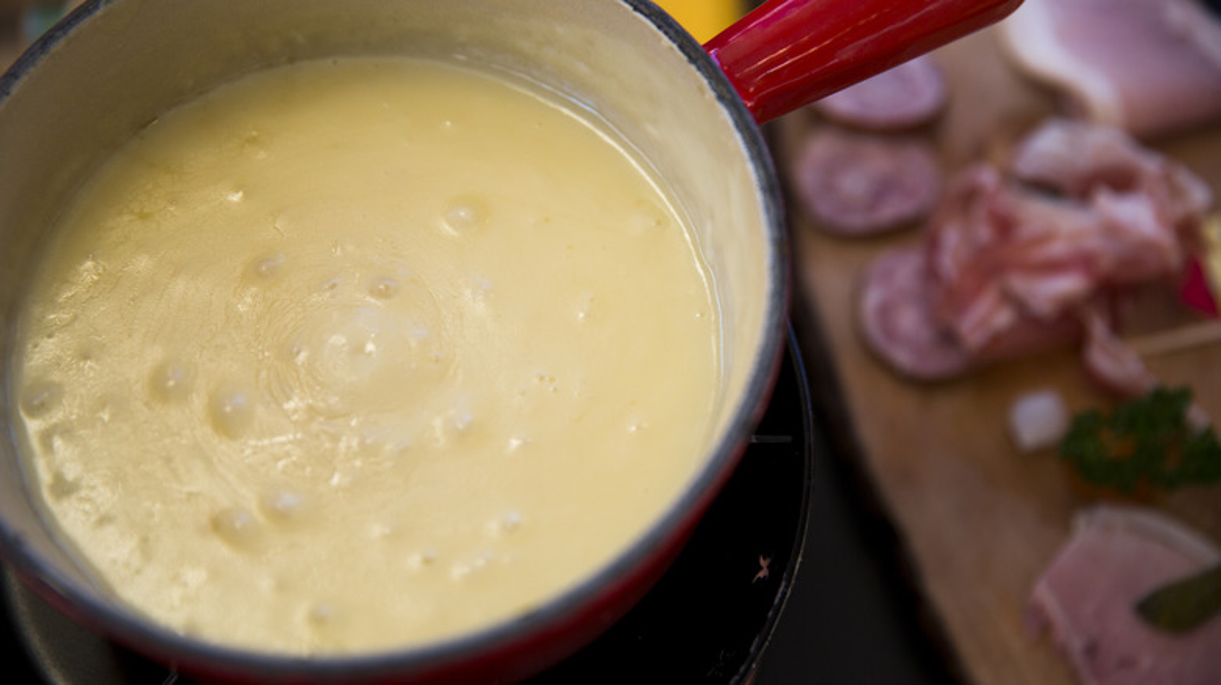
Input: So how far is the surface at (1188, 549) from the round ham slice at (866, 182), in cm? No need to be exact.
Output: 17 cm.
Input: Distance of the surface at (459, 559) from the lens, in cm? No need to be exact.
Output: 37 cm.
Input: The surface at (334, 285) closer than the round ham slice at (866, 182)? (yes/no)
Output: Yes.
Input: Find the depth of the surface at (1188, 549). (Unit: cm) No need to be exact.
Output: 56 cm.
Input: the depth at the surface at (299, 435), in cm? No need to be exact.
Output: 38 cm.
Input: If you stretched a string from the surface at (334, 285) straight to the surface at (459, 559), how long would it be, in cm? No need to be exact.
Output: 7 cm.
